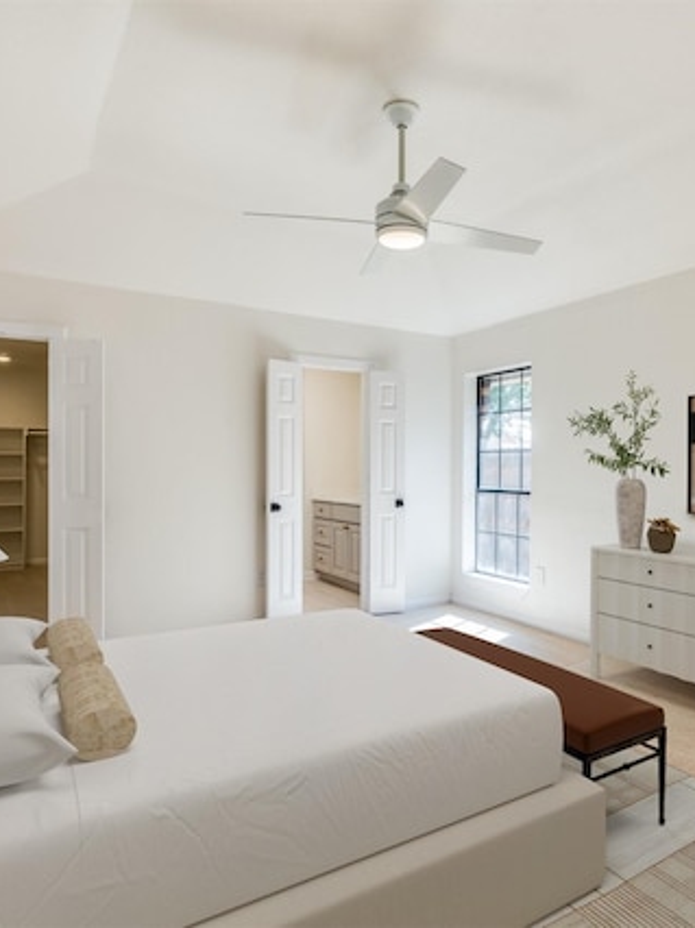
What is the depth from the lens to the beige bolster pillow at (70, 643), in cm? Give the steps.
Opposite edges: (45, 648), (96, 637)
Real span across the line of sight ≈ 17.5 cm
Span in the image = √((96 - 45)² + (648 - 637)²) = 52 px
Focal length ≈ 650 px
Depth = focal length × real span / span in the image = 650 × 17.5 / 52 = 218.8 cm
